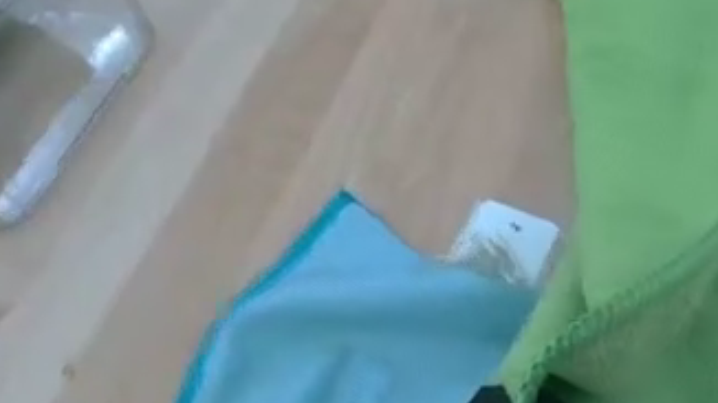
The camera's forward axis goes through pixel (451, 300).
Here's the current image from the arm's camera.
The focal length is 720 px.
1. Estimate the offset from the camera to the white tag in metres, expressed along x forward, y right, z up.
[0.276, 0.021, 0.023]
